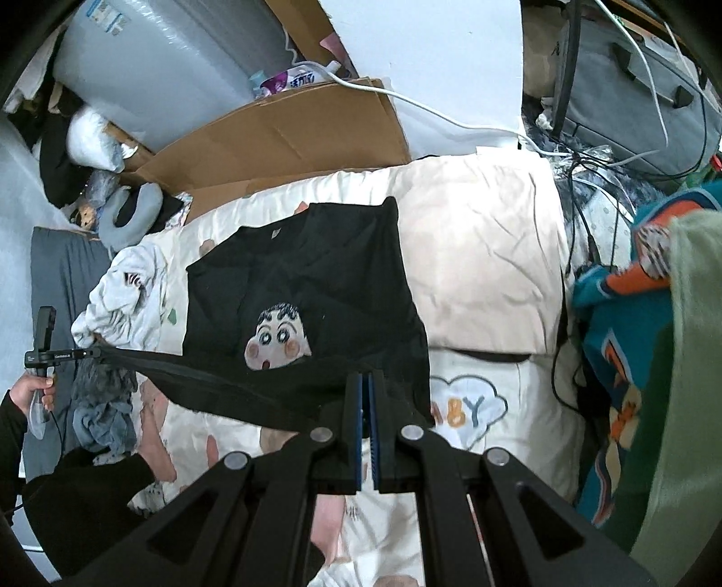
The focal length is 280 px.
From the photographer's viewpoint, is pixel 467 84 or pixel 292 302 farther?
pixel 292 302

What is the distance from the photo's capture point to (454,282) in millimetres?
311

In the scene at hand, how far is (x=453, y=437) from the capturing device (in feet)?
0.967

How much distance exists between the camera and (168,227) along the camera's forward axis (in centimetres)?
53.8

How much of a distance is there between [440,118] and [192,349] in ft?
1.885

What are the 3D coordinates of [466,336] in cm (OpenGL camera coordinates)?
(11.8, -4.0, -30.5)

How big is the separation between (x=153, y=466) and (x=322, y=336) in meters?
0.499

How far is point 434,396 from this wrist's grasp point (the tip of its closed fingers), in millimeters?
212

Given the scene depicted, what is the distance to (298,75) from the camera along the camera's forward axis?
0.310 m

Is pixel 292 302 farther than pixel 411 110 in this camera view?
Yes

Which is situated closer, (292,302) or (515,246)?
(515,246)

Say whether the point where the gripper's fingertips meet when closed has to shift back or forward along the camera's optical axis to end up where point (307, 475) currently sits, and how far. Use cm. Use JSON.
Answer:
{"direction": "back", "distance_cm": 6.9}

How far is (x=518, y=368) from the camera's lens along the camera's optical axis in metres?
0.305

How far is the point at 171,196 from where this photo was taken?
54.8cm

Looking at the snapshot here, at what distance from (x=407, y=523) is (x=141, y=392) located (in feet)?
1.944

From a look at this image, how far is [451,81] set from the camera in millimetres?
257

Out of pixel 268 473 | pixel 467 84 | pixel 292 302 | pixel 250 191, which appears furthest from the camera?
pixel 250 191

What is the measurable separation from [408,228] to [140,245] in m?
0.600

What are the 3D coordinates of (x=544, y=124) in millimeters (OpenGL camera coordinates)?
(391, 383, -412)

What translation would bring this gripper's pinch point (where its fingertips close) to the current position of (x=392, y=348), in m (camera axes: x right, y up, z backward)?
(0.035, -0.024, -0.217)

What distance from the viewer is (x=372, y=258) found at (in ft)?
1.264

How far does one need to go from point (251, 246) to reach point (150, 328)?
30.7 cm

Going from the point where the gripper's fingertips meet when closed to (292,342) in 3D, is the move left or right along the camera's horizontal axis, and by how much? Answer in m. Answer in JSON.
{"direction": "left", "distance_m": 0.111}

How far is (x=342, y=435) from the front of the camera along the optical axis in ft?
0.258

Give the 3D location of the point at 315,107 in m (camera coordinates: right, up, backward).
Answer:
(-0.070, 0.277, -0.321)

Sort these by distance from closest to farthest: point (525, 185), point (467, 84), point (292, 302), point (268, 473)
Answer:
point (268, 473), point (467, 84), point (525, 185), point (292, 302)

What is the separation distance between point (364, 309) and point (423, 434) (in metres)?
0.305
